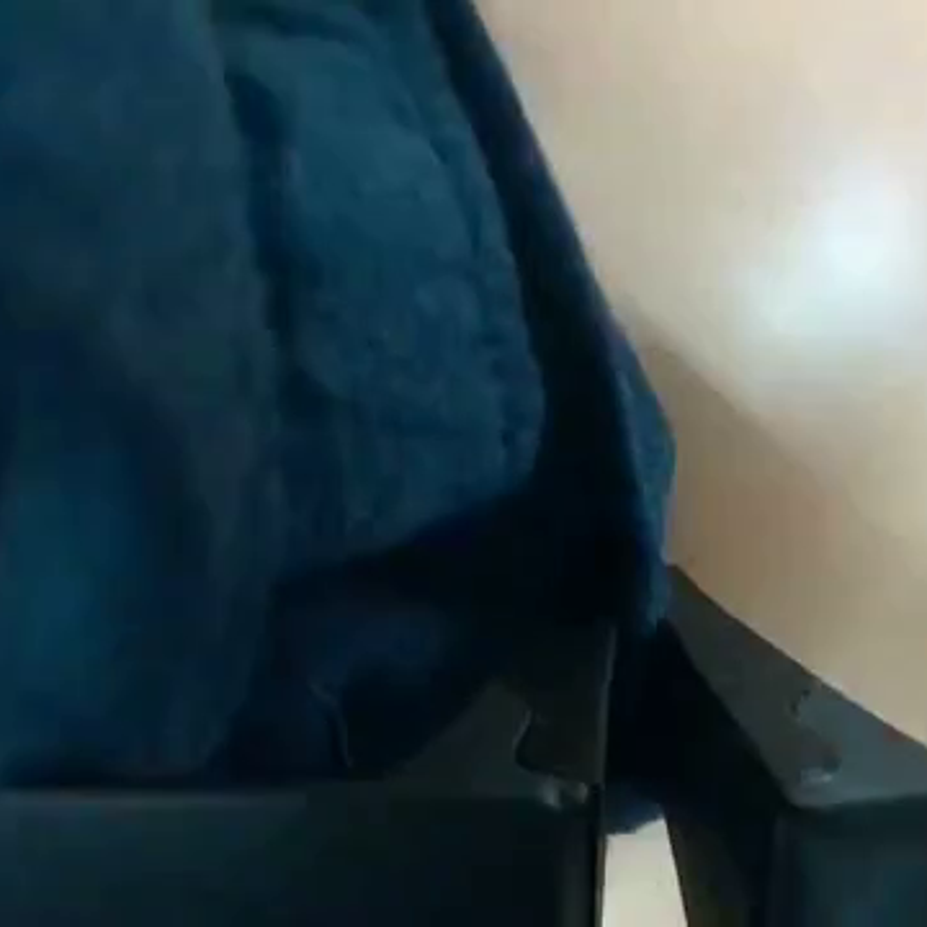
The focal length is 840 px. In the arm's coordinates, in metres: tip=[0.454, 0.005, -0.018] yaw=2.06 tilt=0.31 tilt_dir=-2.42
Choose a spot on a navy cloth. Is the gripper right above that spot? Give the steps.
Navy cloth: at (596, 606)
Spot straight below the gripper: (636, 616)
Gap right in the image ≈ -0.006 m
Gap up in the image ≈ 0.004 m
Image right, in the arm's axes = (cos(yaw), sin(yaw)) = (cos(2.06), sin(2.06)) = (-0.470, 0.883)
Image up, in the arm's axes = (-sin(yaw), cos(yaw)) = (-0.883, -0.470)
Move = gap right × image right + gap up × image up = -0.006 × (-0.470, 0.883) + 0.004 × (-0.883, -0.470) = (-0.001, -0.007) m
Target = tip + move = (0.454, 0.005) + (-0.001, -0.007) = (0.453, -0.002) m
Distance to move = √((-0.001)² + (-0.007)²) = 0.007 m
Lined up (within 0.02 m)? 0.007 < 0.02, so yes
